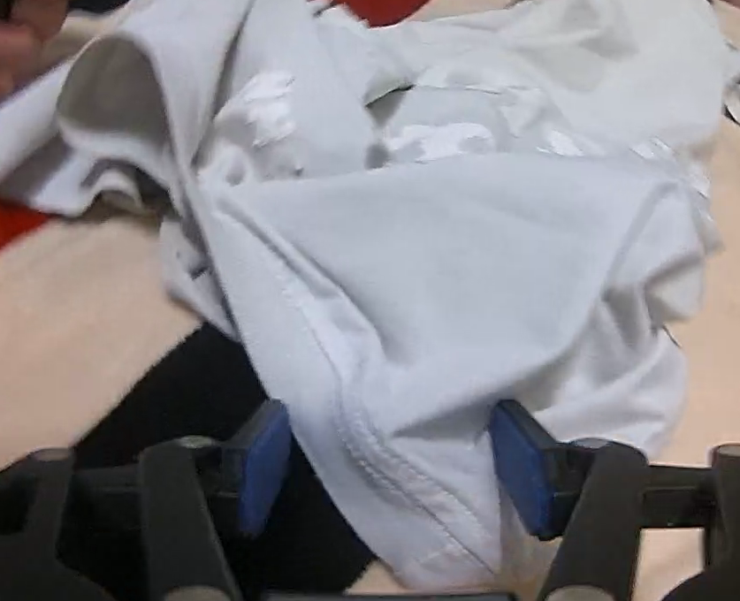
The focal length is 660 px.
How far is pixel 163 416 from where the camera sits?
19.9 centimetres

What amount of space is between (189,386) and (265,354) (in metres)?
0.060

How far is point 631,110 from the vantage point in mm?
358

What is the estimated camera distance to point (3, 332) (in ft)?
0.699

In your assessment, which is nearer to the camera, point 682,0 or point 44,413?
point 44,413

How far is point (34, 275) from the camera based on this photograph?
235mm

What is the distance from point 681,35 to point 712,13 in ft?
0.163

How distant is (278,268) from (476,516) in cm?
7.9

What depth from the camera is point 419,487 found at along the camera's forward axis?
0.141 meters

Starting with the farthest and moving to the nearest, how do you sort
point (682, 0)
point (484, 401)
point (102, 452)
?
point (682, 0), point (102, 452), point (484, 401)

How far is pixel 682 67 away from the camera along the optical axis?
37.9cm

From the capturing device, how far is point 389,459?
0.461ft

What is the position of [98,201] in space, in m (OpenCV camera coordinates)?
(-0.119, -0.042, 0.269)

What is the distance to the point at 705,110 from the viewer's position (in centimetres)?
36.7

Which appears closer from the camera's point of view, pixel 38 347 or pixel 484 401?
pixel 484 401

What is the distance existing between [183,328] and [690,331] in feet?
0.651

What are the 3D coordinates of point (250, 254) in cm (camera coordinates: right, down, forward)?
(-3.2, -1.2, 17.3)
